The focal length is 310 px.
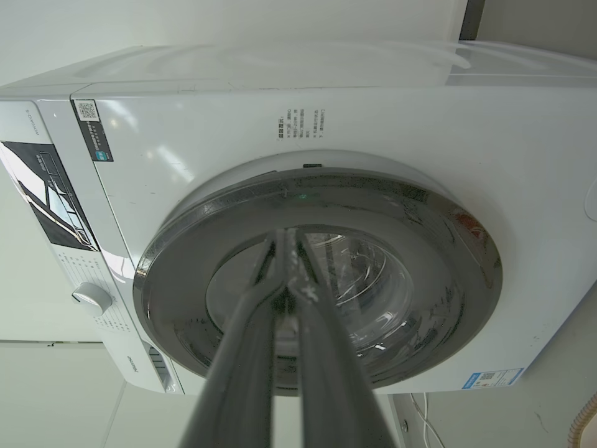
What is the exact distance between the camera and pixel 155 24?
79.5 cm

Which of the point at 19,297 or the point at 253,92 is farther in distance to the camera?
the point at 19,297

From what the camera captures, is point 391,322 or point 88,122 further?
point 391,322

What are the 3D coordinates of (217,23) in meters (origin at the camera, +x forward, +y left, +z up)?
(0.805, 0.220, 0.548)

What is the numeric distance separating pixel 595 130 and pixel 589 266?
24.1cm

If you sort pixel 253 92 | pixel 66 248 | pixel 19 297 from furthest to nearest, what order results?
pixel 19 297, pixel 66 248, pixel 253 92

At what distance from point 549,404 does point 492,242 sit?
0.519 metres

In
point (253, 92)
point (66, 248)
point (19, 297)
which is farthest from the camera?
point (19, 297)

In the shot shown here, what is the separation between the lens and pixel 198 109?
0.952ft

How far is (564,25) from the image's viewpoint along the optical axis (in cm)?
55.3

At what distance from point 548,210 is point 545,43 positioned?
455mm

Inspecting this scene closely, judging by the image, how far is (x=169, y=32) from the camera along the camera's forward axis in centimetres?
80.9

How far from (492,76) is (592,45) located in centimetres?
37.6

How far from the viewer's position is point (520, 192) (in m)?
0.376

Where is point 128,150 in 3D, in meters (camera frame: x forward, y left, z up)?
(0.310, 0.180, 0.078)

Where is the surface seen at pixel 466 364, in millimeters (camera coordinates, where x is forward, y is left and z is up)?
(606, -327, -273)

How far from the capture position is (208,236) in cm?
32.6

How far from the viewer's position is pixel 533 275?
0.468m

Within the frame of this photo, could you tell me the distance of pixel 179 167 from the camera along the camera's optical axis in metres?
0.324

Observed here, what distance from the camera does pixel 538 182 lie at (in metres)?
0.371

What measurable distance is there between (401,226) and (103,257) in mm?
392

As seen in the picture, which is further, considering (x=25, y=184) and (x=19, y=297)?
(x=19, y=297)

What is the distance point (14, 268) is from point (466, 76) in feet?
5.553
